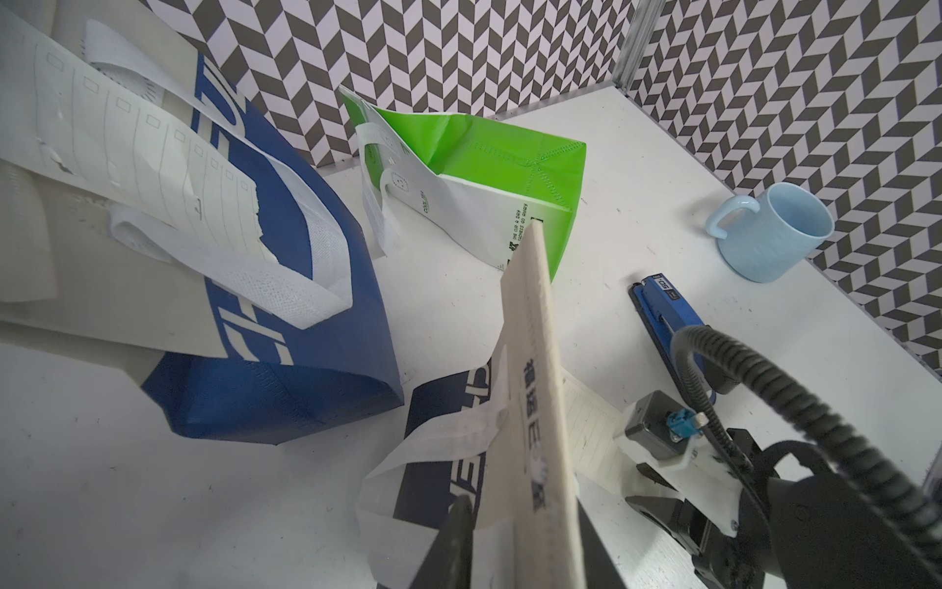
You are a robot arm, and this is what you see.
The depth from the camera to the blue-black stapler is 38.0 cm.
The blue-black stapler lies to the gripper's right.
